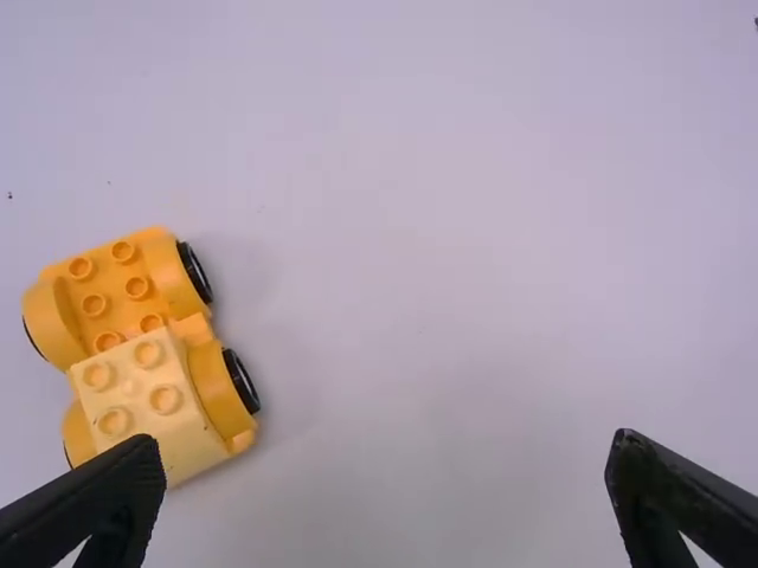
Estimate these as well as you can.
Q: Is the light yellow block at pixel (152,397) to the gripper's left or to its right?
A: That's left.
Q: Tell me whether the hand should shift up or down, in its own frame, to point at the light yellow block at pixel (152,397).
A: It's down.
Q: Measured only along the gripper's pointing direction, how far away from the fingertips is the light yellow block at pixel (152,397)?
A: Around 4.5 cm to go.
